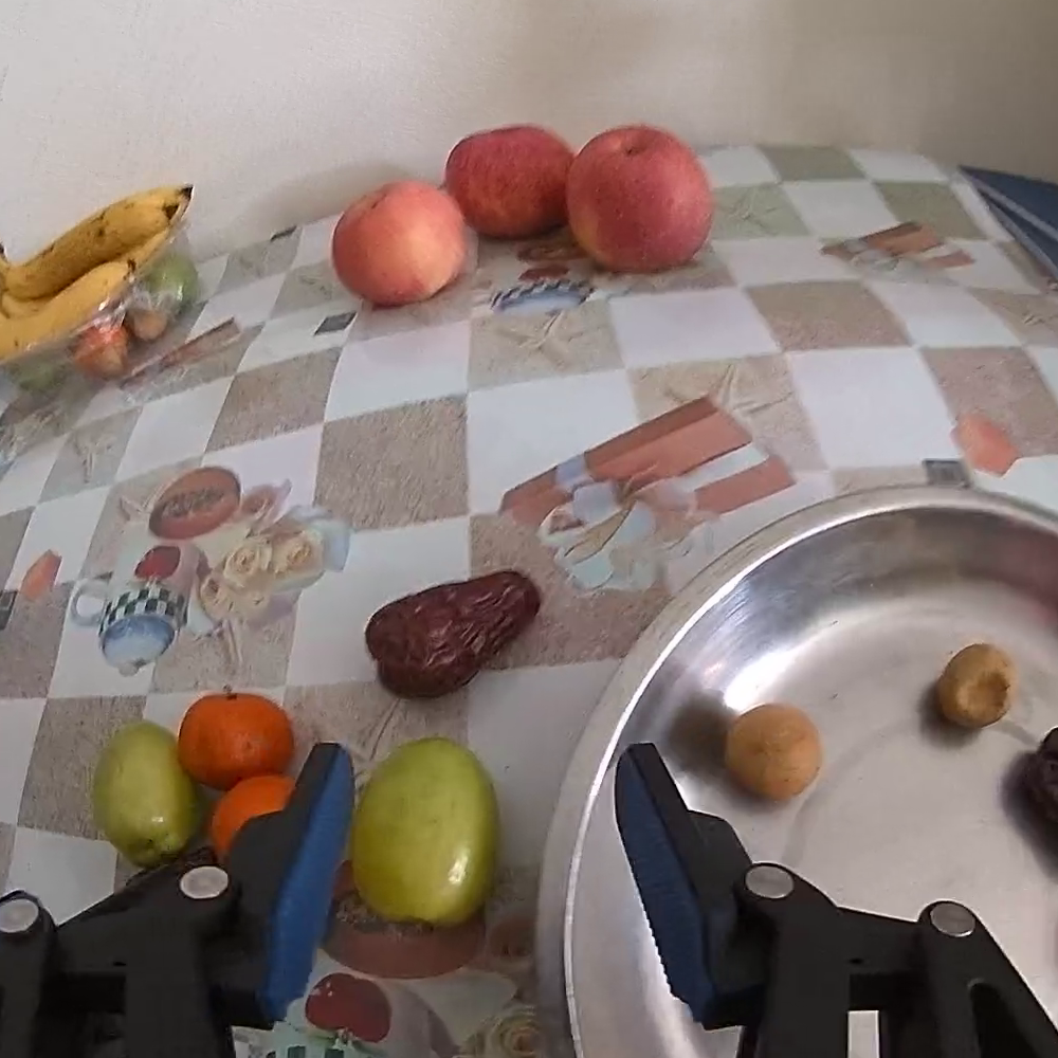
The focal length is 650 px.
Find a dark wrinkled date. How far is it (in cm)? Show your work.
Position in the image: (431, 641)
Edge pixels: (376, 662), (539, 603)
Apparent span = √((539 − 376)² + (662 − 603)²) = 173 px
Real span ≈ 5.4 cm
Depth = focal length × real span ÷ apparent span = 650 × 5.4 ÷ 173 = 20.3 cm
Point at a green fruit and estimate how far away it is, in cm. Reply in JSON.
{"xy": [425, 818], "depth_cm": 14.9}
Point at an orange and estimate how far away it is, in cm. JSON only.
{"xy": [231, 736], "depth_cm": 18.0}
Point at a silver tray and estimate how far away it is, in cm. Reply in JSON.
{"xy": [837, 613], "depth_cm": 17.7}
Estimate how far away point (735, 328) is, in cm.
25.1
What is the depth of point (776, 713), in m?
0.156
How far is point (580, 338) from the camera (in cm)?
27.1
